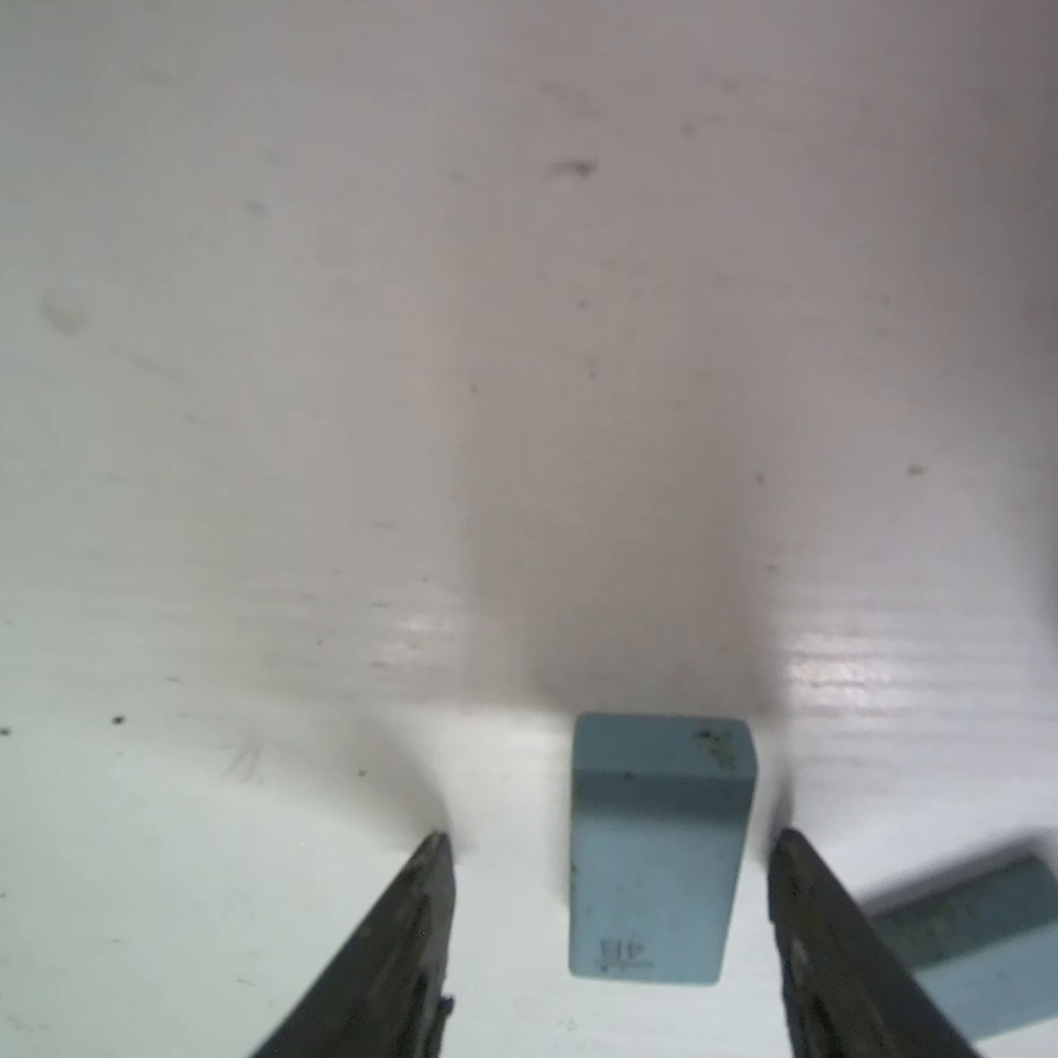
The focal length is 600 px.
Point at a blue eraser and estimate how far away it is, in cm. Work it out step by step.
Position in the image: (665, 775)
Opposite edges: (571, 846), (742, 853)
Apparent size = √((742 − 571)² + (853 − 846)²) = 171 px
Physical size ≈ 2.4 cm
Depth = focal length × physical size ÷ apparent size = 600 × 2.4 ÷ 171 = 8.4 cm
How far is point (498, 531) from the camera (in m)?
0.074
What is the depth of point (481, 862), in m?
0.100
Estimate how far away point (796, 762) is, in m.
0.089
